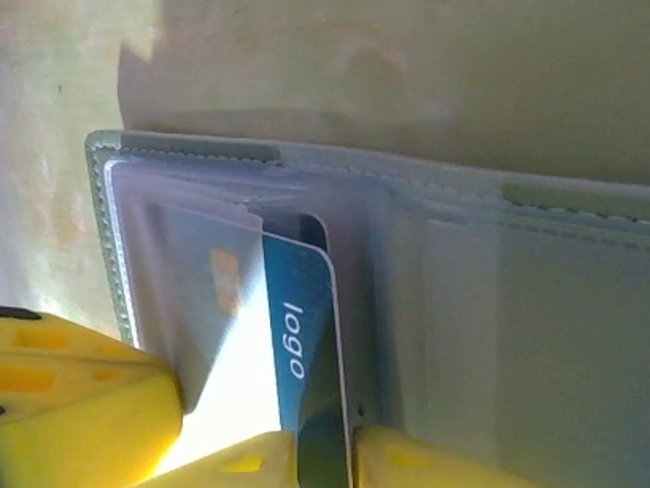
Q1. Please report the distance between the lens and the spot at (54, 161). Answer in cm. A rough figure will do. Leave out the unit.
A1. 17

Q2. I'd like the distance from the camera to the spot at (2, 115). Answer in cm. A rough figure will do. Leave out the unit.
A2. 18

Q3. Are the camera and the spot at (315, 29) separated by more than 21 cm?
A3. No.

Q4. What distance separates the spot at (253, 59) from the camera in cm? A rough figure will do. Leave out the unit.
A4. 10

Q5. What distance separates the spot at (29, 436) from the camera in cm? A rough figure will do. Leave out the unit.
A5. 10

